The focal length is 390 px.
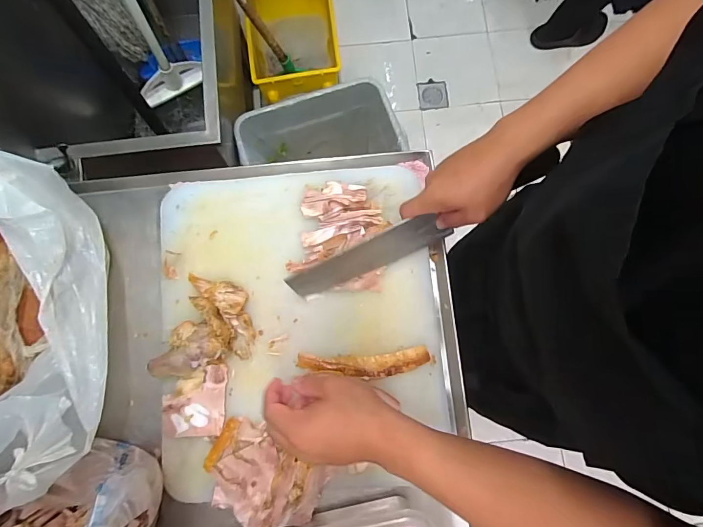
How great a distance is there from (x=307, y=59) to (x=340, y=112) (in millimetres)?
424

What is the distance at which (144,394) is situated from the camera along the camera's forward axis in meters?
0.51

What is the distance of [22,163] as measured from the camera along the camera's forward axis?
16.58 inches

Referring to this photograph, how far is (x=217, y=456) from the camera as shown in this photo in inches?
17.88

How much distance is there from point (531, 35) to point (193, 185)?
59.04 inches

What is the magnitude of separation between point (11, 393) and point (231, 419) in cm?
22.5

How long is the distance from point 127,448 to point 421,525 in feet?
1.11

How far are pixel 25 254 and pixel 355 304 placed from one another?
1.226ft

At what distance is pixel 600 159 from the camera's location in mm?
246

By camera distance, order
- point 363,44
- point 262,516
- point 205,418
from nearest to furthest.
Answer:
point 262,516 → point 205,418 → point 363,44

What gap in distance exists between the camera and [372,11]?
151.5 centimetres

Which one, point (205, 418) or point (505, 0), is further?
point (505, 0)

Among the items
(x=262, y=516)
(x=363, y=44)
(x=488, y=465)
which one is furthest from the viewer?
(x=363, y=44)

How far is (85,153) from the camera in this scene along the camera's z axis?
70.3 cm

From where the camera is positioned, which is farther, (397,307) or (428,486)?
(397,307)

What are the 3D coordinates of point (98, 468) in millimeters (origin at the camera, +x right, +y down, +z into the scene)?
(-261, 212, 405)

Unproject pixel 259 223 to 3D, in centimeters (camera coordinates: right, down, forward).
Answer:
(-12.1, -5.3, 51.7)

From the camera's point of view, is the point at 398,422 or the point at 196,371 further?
the point at 196,371

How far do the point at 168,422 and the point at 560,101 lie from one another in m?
0.54

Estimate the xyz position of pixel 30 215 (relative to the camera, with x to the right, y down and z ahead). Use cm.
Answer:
(-33.9, -5.1, 41.4)

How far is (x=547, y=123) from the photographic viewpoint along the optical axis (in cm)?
35.5

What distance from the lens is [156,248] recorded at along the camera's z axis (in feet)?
1.77

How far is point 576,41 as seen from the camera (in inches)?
56.57
